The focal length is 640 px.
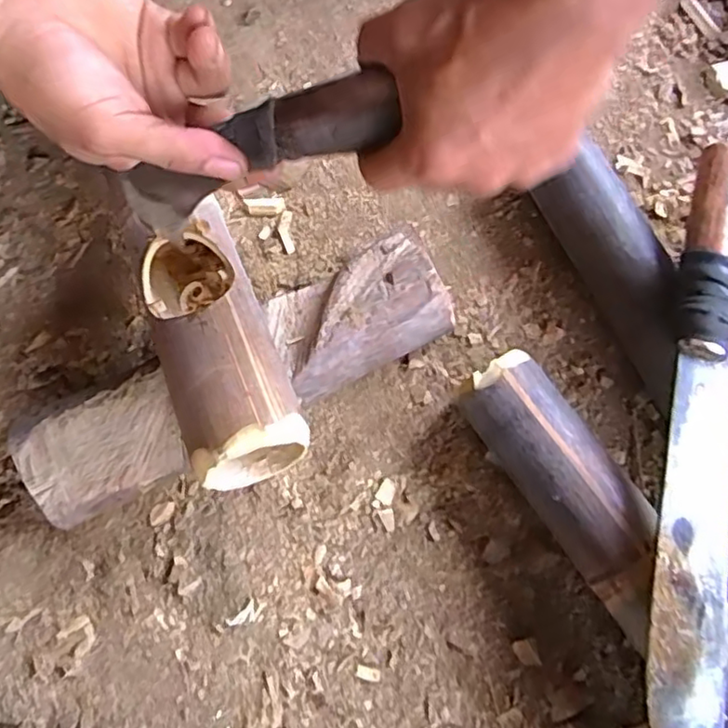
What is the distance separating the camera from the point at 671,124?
1.579 feet

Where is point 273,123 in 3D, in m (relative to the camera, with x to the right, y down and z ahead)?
(-0.041, -0.109, 0.277)

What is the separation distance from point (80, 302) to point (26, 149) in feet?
0.472

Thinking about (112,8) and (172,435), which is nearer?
(112,8)

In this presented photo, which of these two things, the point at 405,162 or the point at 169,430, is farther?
the point at 169,430

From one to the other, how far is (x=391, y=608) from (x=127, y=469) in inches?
7.04

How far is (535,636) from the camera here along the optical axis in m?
0.407

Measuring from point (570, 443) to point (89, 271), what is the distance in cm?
34.8

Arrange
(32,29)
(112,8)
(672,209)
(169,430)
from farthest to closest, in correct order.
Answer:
(672,209) → (169,430) → (112,8) → (32,29)

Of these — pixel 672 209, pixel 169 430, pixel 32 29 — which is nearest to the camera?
pixel 32 29

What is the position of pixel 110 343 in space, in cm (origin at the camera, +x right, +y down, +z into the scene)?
(-17.9, -1.6, 45.3)

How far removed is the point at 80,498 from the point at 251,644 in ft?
0.428

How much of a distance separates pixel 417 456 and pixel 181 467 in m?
0.149

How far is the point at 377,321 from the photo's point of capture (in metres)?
0.393

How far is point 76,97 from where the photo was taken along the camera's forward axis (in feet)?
0.830

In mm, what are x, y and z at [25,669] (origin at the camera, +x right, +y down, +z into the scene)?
(-189, 167, 384)

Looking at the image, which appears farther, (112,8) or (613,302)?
(613,302)

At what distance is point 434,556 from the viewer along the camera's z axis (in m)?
0.416

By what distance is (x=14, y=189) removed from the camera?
1.584ft

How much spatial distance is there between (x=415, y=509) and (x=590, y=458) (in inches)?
4.48

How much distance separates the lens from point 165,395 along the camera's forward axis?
393mm

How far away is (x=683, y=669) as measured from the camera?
325mm

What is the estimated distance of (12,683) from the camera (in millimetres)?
380
